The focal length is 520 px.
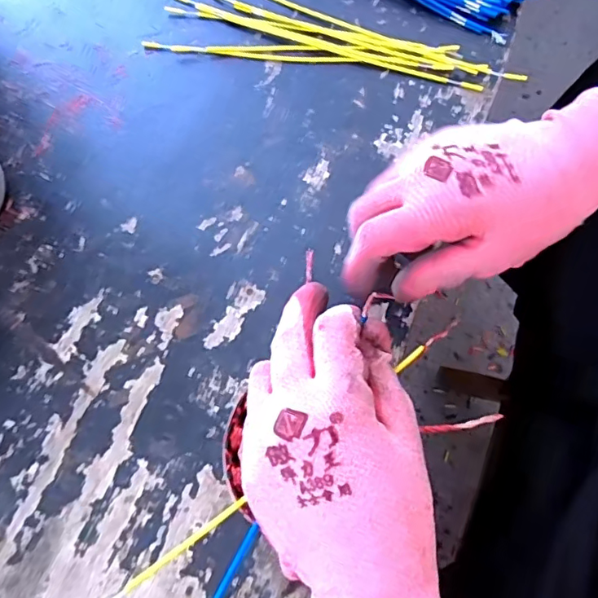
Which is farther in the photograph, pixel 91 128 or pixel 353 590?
pixel 91 128

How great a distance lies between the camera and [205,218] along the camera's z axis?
0.347m

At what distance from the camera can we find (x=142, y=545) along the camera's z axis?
297 millimetres

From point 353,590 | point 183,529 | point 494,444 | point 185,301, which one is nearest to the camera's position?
point 353,590

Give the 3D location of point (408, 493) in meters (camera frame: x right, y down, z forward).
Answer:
(0.045, 0.077, 0.222)

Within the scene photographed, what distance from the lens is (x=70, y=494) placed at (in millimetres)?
308

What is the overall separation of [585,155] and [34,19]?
41.6cm

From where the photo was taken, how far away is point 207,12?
39.0cm

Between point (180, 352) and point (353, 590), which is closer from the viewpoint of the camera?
point (353, 590)

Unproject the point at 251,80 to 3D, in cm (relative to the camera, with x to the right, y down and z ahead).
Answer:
(-3.5, -16.7, 37.6)

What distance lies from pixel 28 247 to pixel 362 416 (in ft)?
0.834

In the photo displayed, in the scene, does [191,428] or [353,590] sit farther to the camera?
[191,428]

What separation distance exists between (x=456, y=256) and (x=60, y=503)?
0.249 m

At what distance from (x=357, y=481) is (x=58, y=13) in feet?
1.350

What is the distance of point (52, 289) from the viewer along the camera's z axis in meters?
0.341

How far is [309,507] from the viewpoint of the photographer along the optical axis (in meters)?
0.225

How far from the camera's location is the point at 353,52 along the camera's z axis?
369mm

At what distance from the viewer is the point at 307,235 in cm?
33.7

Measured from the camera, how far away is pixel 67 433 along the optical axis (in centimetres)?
31.7

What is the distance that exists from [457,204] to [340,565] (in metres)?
0.159

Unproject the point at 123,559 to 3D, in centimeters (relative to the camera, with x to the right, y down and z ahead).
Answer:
(-8.9, 13.0, 29.7)

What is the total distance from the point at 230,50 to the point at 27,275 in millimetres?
214

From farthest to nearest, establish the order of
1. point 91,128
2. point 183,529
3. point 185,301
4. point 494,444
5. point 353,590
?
1. point 494,444
2. point 91,128
3. point 185,301
4. point 183,529
5. point 353,590
